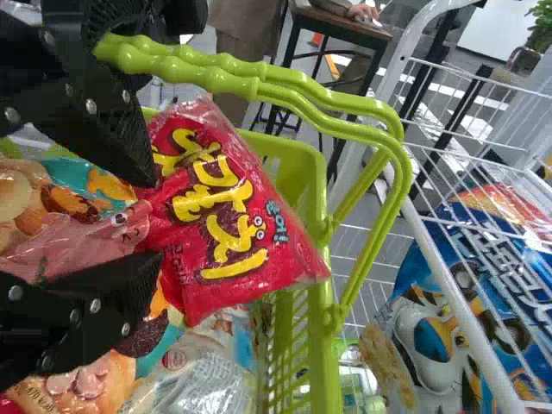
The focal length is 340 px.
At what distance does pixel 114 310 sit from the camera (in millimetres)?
139

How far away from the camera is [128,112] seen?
0.144 m

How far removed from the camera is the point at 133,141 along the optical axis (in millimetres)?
149

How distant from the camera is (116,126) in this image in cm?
13.6

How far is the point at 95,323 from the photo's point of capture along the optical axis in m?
0.129

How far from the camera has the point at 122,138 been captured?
140 mm

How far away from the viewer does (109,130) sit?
133mm

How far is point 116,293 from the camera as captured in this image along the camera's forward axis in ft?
0.456

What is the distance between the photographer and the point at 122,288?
14.1 centimetres
